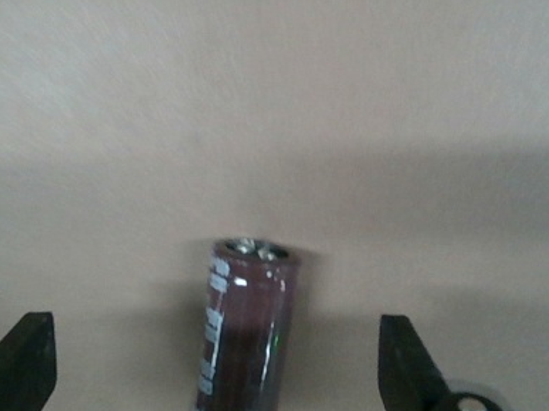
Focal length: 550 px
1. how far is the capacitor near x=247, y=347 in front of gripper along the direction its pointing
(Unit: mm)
7 millimetres
